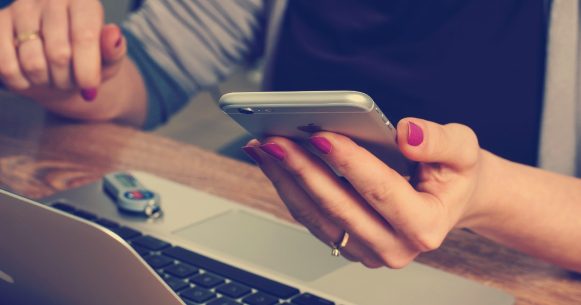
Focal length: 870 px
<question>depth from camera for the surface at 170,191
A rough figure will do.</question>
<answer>Approximately 0.55 m</answer>
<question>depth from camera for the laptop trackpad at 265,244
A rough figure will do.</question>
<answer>Approximately 0.49 m</answer>
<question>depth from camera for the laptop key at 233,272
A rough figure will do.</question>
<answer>Approximately 0.44 m</answer>
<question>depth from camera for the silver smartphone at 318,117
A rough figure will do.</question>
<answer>Approximately 0.37 m</answer>
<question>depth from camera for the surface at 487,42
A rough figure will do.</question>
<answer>Approximately 0.69 m</answer>
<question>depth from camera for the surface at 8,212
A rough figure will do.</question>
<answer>Approximately 0.36 m</answer>
